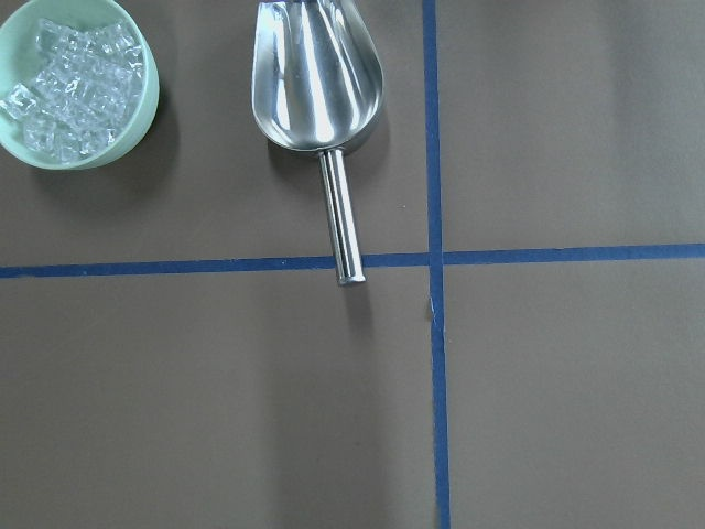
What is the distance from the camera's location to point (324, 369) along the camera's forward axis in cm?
39.4

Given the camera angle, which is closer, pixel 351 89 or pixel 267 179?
pixel 351 89

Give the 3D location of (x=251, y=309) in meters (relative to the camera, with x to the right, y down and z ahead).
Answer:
(-0.081, 0.037, 0.404)

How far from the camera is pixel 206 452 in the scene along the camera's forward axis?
1.321 ft

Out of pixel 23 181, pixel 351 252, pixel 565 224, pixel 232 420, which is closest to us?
pixel 351 252

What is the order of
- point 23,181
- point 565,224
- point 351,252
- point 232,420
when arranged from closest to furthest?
1. point 351,252
2. point 565,224
3. point 232,420
4. point 23,181

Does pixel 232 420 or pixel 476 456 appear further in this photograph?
pixel 232 420

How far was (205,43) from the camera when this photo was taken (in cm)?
41.9

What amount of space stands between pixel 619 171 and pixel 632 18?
0.378 feet

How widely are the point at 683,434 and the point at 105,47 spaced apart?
20.20 inches

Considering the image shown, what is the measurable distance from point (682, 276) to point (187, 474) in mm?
401

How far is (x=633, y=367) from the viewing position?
36.5 cm

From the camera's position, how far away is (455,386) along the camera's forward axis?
0.380m

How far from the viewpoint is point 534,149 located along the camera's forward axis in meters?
0.381

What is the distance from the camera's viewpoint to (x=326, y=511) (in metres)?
0.388

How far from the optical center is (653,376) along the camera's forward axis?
362 millimetres

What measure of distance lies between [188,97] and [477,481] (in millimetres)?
376

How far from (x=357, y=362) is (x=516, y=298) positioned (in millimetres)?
128

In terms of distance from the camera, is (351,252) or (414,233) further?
(414,233)

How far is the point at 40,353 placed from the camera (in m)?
0.426

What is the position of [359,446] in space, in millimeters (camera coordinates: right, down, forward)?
(4, 140, 387)

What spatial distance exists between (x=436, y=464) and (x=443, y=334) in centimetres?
9.6

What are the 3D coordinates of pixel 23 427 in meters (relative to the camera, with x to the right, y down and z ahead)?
(-0.276, 0.137, 0.424)
